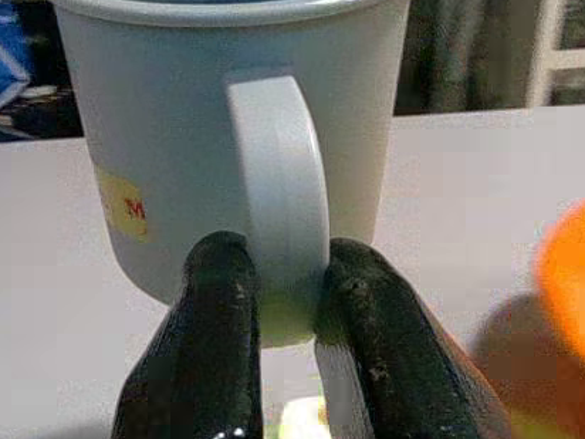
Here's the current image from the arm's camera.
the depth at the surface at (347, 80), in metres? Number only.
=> 0.113
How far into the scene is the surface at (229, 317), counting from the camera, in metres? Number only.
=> 0.070
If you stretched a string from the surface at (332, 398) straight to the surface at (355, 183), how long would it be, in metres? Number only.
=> 0.063
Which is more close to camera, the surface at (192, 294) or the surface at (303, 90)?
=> surface at (192, 294)
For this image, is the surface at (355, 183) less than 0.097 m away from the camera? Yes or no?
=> No
